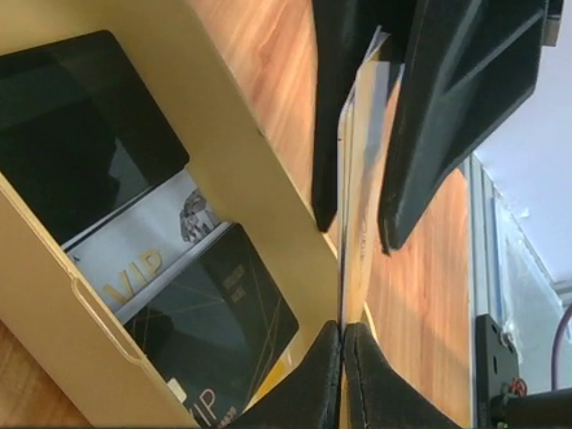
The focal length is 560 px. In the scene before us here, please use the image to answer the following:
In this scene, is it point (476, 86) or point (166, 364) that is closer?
point (476, 86)

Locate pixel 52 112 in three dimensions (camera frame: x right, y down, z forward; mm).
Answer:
(-70, -31, 182)

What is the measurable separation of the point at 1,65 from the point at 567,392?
383 millimetres

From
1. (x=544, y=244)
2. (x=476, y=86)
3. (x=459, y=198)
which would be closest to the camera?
(x=476, y=86)

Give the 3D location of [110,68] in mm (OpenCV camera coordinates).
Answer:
(-60, -51, 207)

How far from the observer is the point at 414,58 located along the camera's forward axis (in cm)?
12.7

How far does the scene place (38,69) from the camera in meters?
0.183

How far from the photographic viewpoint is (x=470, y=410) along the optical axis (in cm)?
38.0

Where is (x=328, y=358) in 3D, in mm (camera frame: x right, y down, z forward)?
(9, 28, 109)

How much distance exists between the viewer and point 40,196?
169 mm

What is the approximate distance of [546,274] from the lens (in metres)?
0.695

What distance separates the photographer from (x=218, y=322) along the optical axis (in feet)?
0.673

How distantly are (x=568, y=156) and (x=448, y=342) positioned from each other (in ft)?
1.015

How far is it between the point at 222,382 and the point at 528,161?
0.505m

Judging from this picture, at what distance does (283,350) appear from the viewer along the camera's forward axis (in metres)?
0.229

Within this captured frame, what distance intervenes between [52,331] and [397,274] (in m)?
0.250

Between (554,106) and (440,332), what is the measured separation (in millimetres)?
295

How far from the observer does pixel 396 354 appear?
1.052 ft

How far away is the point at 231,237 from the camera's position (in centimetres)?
22.5

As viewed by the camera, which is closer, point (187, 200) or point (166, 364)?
point (166, 364)

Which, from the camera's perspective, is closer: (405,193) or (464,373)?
(405,193)

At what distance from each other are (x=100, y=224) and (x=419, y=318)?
241 millimetres

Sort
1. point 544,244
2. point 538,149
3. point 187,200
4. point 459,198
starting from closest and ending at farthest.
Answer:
point 187,200
point 459,198
point 538,149
point 544,244
